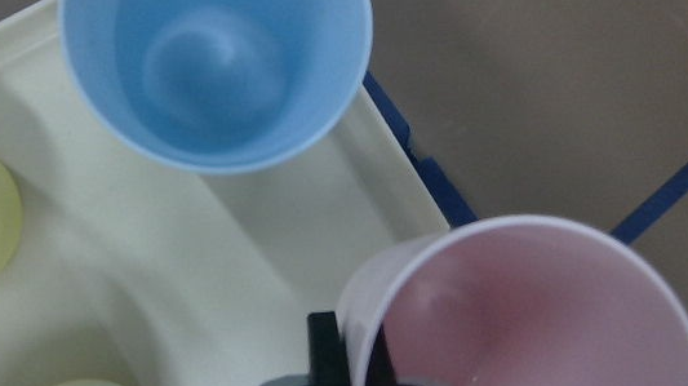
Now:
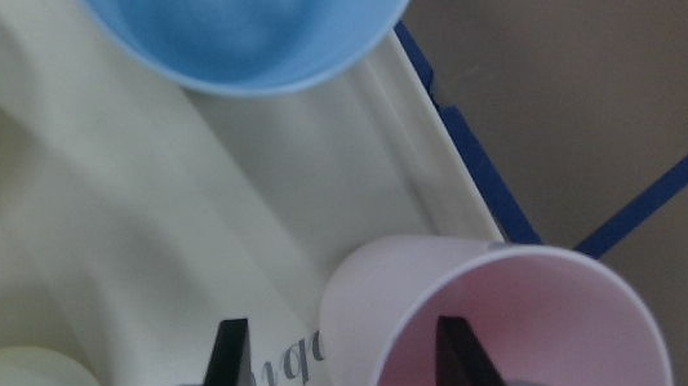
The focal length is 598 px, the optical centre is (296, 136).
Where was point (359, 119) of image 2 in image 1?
[344, 174]
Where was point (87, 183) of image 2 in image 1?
[103, 243]
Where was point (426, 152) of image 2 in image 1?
[407, 201]
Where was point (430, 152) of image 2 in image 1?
[410, 201]
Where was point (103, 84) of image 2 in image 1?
[115, 155]
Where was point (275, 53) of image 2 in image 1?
[264, 120]
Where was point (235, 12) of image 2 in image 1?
[228, 85]
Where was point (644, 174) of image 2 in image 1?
[616, 212]
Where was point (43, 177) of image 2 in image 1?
[64, 239]
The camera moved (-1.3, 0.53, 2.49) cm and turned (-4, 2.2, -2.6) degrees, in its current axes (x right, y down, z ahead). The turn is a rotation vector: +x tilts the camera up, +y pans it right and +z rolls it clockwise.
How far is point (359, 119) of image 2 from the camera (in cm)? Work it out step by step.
In image 1: (344, 174)
Lens distortion: small
With the camera's turn undone = (344, 174) rotated by (4, -2.2, 2.6) degrees = (320, 134)
Shift in x = 320 - 359 = -39 px
Pixels from centre = 320 - 296 = 24 px
Depth = (focal length * move right - pixels from centre * move ahead) / shift = (598 * (-1.3) - 24 * 2.49) / (-39) = (-777.4 - 59.76) / (-39) = -837.16 / (-39) = 21.5 cm
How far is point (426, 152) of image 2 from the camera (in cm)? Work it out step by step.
In image 1: (407, 201)
Lens distortion: small
With the camera's turn undone = (407, 201) rotated by (4, -2.2, 2.6) degrees = (381, 163)
Shift in x = 381 - 426 = -45 px
Pixels from centre = 381 - 296 = 85 px
Depth = (focal length * move right - pixels from centre * move ahead) / shift = (598 * (-1.3) - 85 * 2.49) / (-45) = (-777.4 - 211.65) / (-45) = -989.05 / (-45) = 22.0 cm
